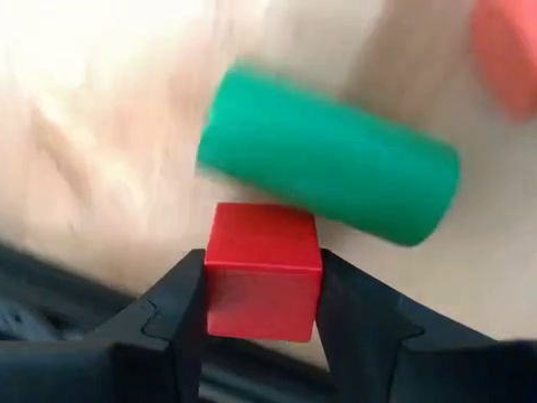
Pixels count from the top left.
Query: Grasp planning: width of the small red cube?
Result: 2.8 cm
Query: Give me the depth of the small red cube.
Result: 9.1 cm
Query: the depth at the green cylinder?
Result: 8.3 cm
